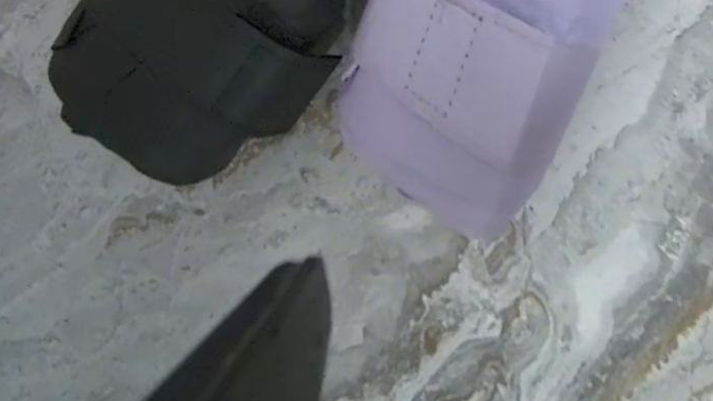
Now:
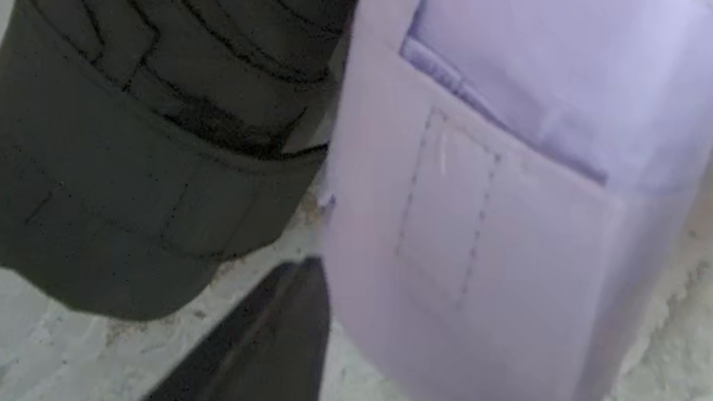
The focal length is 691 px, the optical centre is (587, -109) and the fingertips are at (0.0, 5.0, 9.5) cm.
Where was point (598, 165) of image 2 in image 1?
[540, 24]
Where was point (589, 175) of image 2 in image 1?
[535, 27]
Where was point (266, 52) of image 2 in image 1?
out of view
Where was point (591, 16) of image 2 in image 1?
out of view
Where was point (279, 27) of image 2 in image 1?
out of view
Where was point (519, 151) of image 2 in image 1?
[494, 13]
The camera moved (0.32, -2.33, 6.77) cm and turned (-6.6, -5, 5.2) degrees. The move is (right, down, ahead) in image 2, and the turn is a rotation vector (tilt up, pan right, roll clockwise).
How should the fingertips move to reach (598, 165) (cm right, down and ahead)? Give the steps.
Same point in image 1: (540, 24)
Lens distortion: small
With the camera's turn undone = (540, 24) rotated by (6.6, 5, -5.2) degrees = (609, -56)
Shift in y = -56 − 165 = -221 px
Pixels from centre = -56 − (-109) = 53 px
Depth = (focal length × move down − pixels from centre × move ahead) / shift = (691 × (-2.33) − 53 × 6.77) / (-221) = (-1610.03 − 358.81) / (-221) = -1968.84 / (-221) = 8.9 cm
Right of the camera ≈ 0.1 cm
Down from the camera ≈ 3.3 cm
From the fingertips = (right, down, depth) − fingertips = (0.1, 3.3, 8.9) − (0.0, 5.0, 9.5) = (0.1, -1.7, -0.6) cm
Would the fingertips close on that exact spot? no
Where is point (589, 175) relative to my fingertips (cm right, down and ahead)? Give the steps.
Same point in image 1: (535, 27)
Lens distortion: small
With the camera's turn undone = (535, 27) rotated by (6.6, 5, -5.2) degrees = (604, -53)
Shift in y = -53 − 175 = -228 px
Pixels from centre = -53 − (-109) = 56 px
Depth = (focal length × move down − pixels from centre × move ahead) / shift = (691 × (-2.33) − 56 × 6.77) / (-228) = (-1610.03 − 379.12) / (-228) = -1989.15 / (-228) = 8.7 cm
Right of the camera ≈ 0.0 cm
Down from the camera ≈ 3.4 cm
From the fingertips = (right, down, depth) − fingertips = (0.0, 3.4, 8.7) − (0.0, 5.0, 9.5) = (0.0, -1.6, -0.8) cm
Would the fingertips close on that exact spot? no
